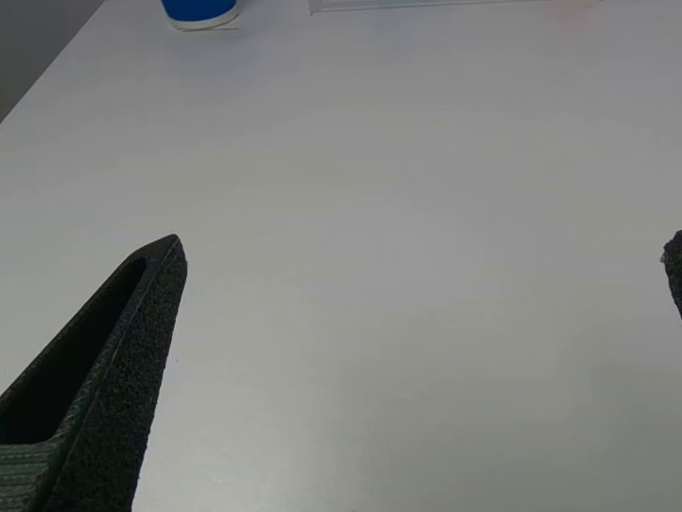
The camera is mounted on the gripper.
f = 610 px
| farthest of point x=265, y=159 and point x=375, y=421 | point x=265, y=159 |
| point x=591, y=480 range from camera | 0.213 metres |
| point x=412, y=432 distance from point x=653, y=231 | 0.166 metres |
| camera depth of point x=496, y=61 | 0.434 metres |
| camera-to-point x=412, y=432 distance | 0.236 metres |
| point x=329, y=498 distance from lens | 0.223 metres |
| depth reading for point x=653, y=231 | 0.299 metres |
